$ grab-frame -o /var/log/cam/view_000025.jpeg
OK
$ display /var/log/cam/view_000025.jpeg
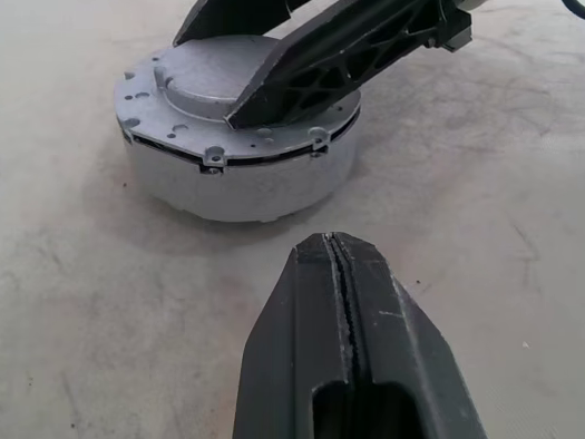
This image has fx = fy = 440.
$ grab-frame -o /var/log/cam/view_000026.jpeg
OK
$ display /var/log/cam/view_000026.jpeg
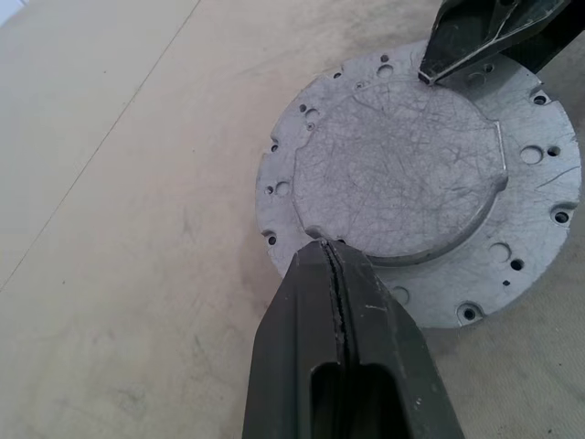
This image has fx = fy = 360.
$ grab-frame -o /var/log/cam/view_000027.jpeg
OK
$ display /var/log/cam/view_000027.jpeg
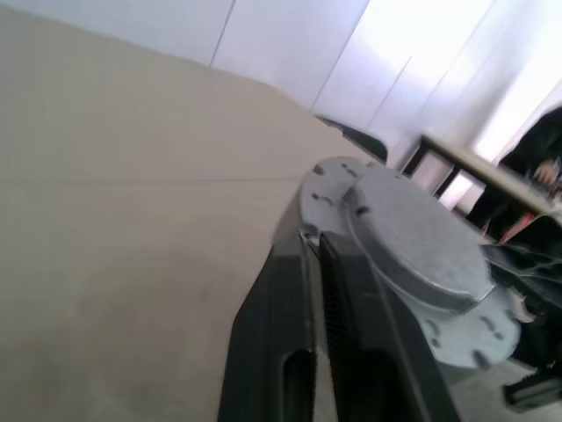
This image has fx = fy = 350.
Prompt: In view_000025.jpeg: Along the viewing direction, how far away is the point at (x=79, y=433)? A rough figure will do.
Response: 0.12 meters

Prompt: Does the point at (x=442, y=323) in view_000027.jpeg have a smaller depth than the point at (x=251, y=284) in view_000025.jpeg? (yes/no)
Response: yes

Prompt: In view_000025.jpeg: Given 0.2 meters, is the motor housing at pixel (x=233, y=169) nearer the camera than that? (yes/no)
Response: yes

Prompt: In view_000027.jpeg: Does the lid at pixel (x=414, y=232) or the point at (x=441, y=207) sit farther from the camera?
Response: the point at (x=441, y=207)

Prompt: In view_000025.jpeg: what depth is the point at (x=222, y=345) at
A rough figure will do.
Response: 0.13 meters

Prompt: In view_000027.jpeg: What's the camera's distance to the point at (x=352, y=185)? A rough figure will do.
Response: 0.13 meters

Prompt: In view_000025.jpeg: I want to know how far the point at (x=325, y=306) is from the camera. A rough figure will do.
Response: 0.07 meters

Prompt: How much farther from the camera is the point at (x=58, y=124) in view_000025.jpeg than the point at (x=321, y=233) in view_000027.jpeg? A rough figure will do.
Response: 0.11 meters

